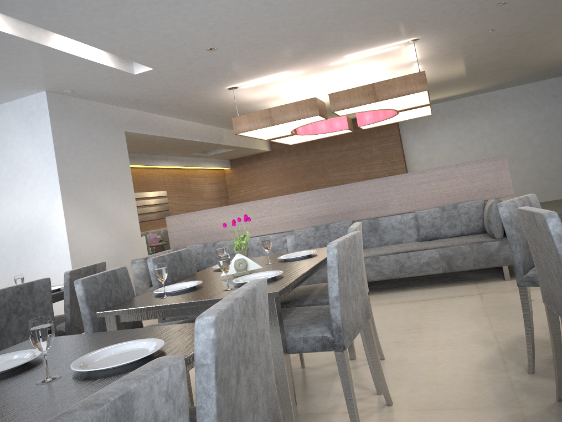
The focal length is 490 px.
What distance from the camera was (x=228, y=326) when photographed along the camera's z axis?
3.14ft

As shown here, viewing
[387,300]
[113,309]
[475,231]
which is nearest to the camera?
[113,309]

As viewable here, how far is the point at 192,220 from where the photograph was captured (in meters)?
5.73

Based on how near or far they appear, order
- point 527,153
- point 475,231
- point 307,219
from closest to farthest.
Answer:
point 475,231
point 307,219
point 527,153

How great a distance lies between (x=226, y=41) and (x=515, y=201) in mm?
3088

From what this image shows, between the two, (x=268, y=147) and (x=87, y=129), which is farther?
(x=268, y=147)

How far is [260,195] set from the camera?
11.7m

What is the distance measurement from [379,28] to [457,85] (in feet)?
15.2

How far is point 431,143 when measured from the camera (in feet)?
35.7

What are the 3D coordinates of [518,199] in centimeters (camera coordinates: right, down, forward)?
(113, -6, 234)

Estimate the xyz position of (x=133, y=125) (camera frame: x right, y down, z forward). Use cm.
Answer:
(-195, -113, 641)

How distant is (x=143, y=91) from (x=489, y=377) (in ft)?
15.6

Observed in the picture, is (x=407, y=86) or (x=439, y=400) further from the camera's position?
(x=407, y=86)

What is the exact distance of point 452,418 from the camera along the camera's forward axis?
196 cm

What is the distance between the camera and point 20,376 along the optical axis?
3.96 ft

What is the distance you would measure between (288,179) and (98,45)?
765 cm

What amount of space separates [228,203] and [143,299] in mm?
9880

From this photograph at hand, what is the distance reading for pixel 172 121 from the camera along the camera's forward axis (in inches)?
290

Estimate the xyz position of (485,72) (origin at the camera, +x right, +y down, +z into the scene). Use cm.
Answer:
(346, -234, 812)

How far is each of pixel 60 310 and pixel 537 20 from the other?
6189 mm

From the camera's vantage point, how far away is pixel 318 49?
17.1ft

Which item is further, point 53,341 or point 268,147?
point 268,147

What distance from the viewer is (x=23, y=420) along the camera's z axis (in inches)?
35.7
